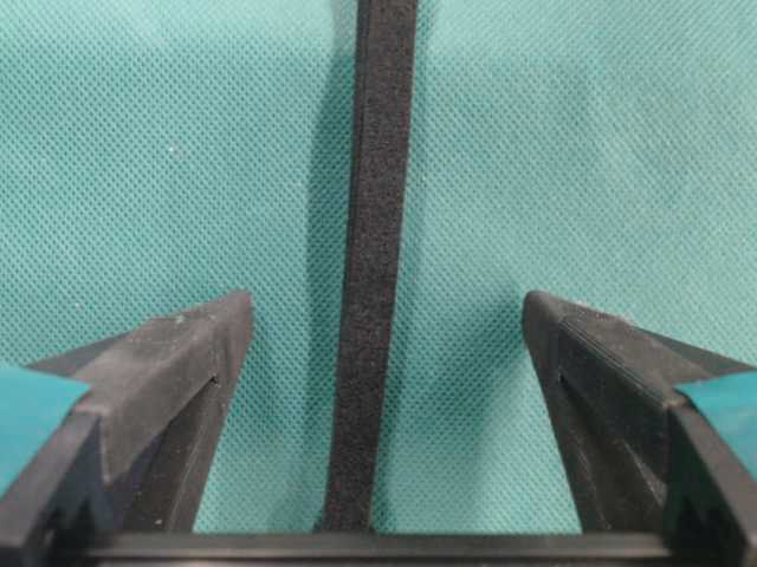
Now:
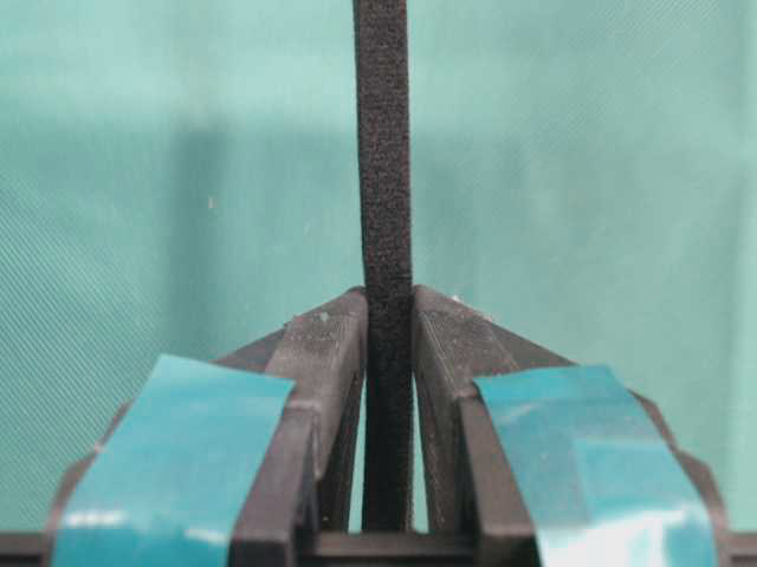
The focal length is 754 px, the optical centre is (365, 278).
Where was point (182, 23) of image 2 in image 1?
out of view
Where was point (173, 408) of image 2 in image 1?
out of view
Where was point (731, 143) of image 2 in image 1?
out of view
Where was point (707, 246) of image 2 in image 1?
out of view
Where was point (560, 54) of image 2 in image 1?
out of view
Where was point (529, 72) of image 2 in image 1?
out of view
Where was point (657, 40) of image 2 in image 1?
out of view
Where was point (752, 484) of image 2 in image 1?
out of view
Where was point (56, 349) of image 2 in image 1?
out of view
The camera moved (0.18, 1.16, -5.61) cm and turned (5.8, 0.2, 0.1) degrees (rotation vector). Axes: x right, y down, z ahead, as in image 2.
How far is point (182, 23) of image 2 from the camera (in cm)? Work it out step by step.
In image 1: out of view, so can't triangulate
Estimated depth ≈ 23.6 cm
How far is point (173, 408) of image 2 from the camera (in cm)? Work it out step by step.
In image 1: out of view, so can't triangulate
Estimated depth ≈ 8.0 cm
